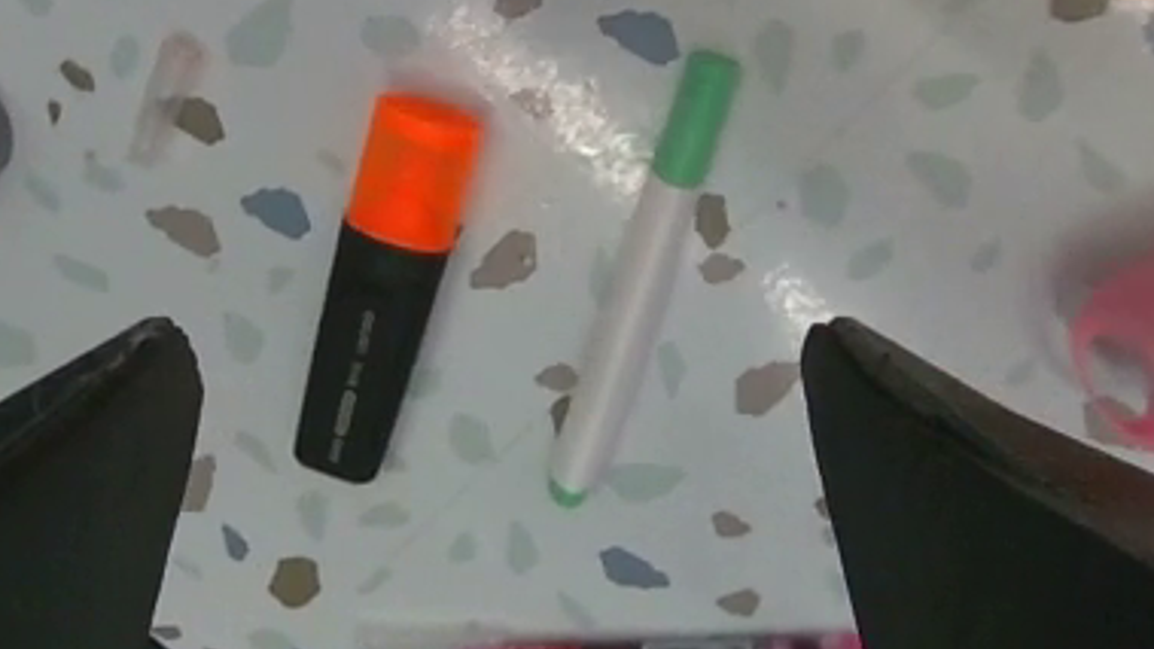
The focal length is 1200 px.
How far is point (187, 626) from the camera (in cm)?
35.6
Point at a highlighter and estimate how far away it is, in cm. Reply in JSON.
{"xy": [418, 153], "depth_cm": 27.8}
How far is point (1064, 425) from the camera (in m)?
0.291
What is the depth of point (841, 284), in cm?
28.9
